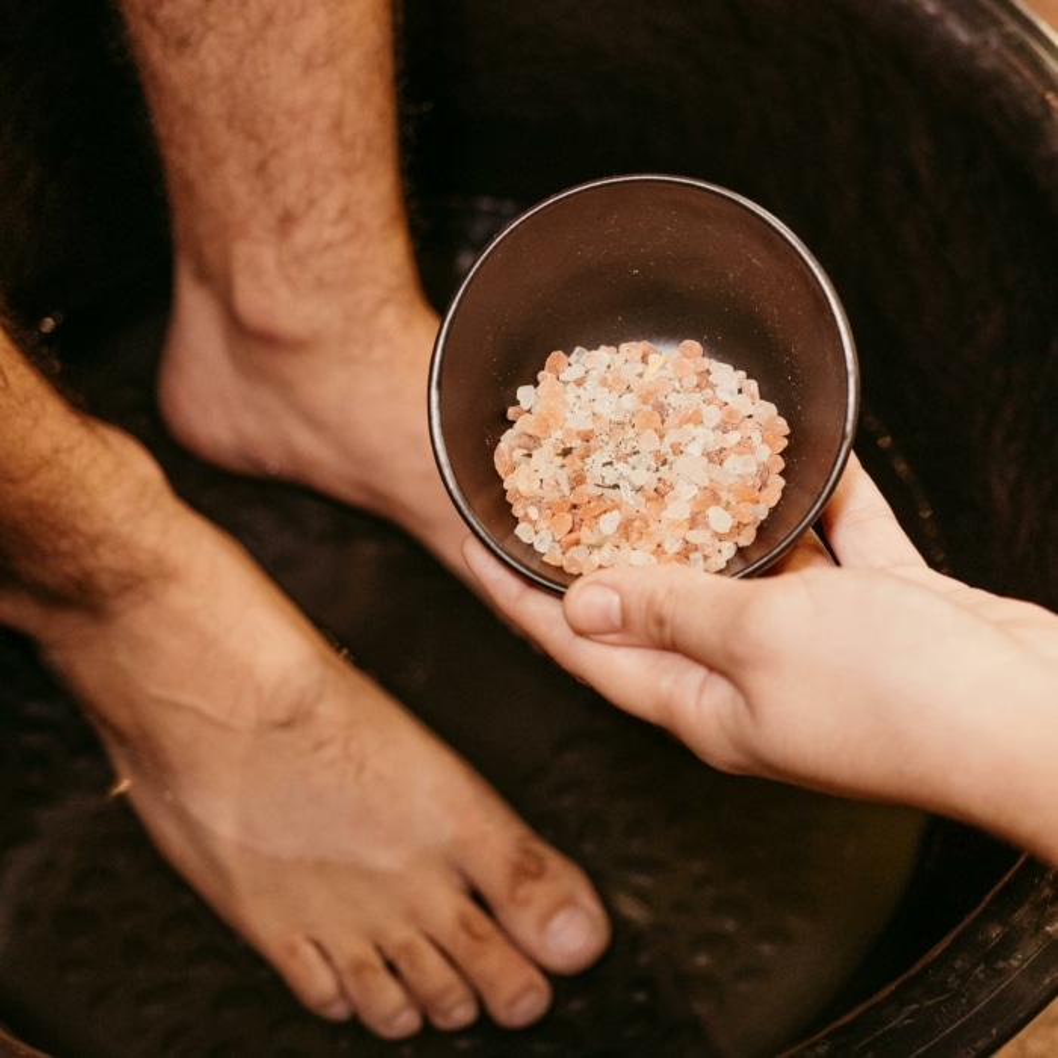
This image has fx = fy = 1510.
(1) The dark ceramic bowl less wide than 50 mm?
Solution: Nope
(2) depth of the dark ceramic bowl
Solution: Around 455 mm
